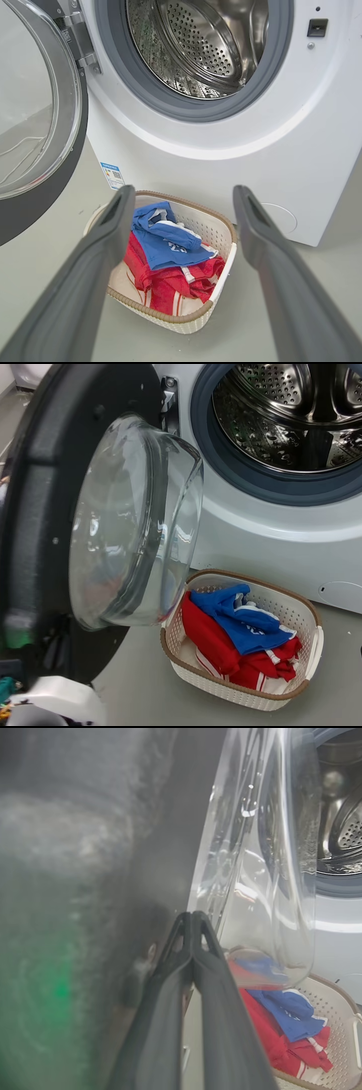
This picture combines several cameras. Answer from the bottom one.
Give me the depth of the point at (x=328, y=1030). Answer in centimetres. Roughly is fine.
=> Roughly 52 cm from the viewpoint.
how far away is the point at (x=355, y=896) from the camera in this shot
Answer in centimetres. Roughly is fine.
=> Roughly 48 cm from the viewpoint.
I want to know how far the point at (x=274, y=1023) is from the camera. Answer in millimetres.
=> About 464 mm from the camera.
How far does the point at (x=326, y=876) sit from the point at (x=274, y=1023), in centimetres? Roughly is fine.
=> 32 cm
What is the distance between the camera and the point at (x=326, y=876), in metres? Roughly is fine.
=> Estimated at 0.51 m.
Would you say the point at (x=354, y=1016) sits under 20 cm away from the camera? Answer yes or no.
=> no
